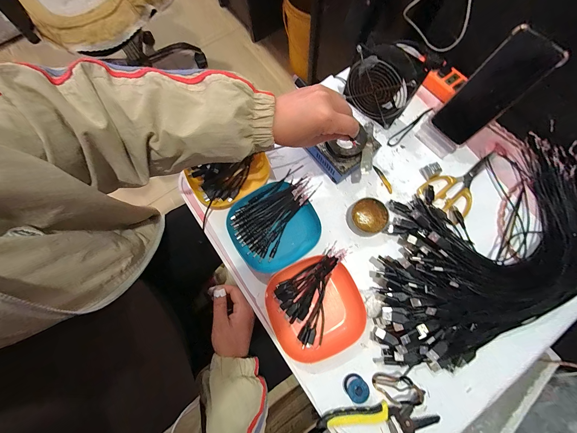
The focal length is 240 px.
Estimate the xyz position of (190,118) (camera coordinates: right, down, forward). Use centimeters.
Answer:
(-10.8, -10.8, 26.8)

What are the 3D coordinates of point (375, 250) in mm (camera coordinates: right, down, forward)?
(149, 58, 420)

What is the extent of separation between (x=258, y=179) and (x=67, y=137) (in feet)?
0.881

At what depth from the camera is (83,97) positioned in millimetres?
249

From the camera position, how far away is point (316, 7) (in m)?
0.730

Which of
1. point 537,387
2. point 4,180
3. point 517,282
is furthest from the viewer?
point 537,387

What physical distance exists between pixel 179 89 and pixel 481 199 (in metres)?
0.507

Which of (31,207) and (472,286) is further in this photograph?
(472,286)

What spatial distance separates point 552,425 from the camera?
0.601 m

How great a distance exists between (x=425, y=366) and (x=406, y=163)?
1.127 feet

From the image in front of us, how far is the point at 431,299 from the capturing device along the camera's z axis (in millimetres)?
366

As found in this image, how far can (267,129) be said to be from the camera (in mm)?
292

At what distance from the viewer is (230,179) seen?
0.443 meters

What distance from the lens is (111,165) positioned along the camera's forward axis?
11.55 inches

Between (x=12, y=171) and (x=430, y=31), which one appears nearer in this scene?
(x=12, y=171)

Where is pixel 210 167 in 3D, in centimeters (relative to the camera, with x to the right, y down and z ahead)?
(-14.0, -8.8, 43.8)

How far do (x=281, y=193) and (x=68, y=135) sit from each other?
0.896 feet

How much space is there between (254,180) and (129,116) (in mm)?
224

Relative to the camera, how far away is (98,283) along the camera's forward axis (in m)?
0.241

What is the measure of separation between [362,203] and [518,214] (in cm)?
27.9

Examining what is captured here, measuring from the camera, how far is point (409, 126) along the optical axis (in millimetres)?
489

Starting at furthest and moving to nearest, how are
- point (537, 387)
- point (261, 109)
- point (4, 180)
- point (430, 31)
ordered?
point (537, 387) → point (430, 31) → point (261, 109) → point (4, 180)

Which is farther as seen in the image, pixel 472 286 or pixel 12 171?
pixel 472 286
